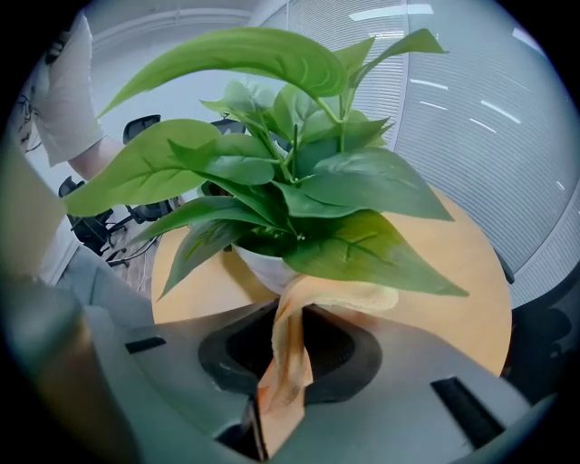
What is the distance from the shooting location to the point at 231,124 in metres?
0.942
